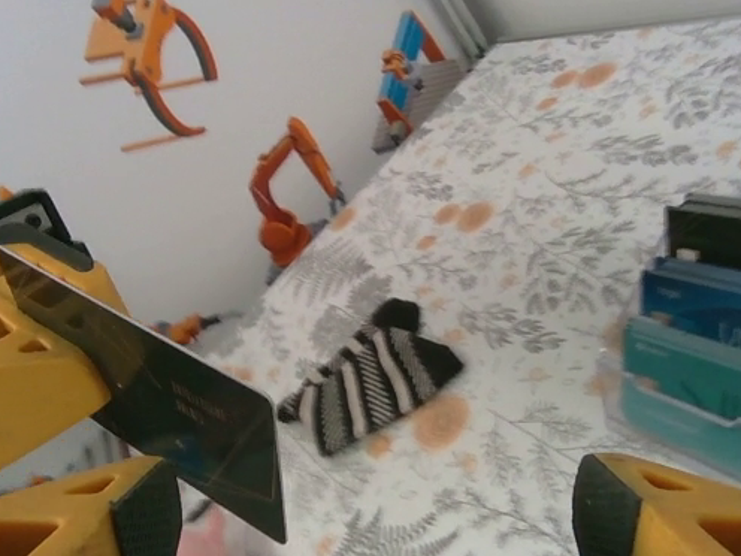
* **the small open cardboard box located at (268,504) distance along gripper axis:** can't see any small open cardboard box
* **thin dark rectangular credit card pixel:** (185,407)
